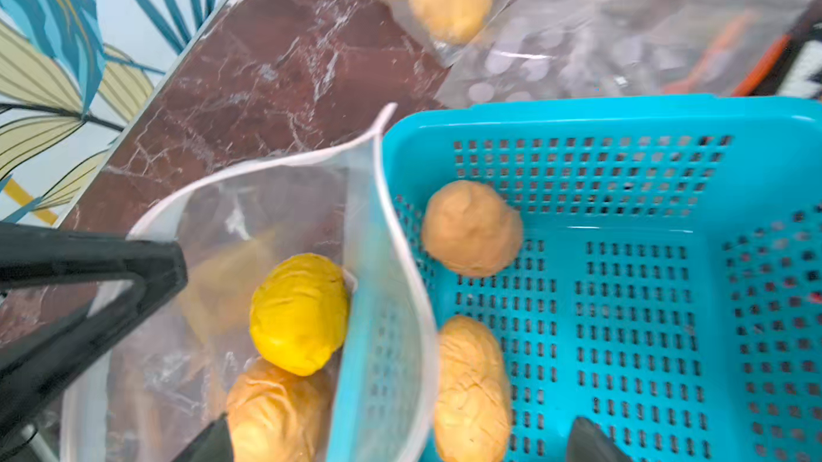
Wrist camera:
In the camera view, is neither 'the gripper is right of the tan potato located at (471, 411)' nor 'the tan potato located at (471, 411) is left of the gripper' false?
no

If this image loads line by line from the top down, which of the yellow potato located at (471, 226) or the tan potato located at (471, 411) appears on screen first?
the yellow potato

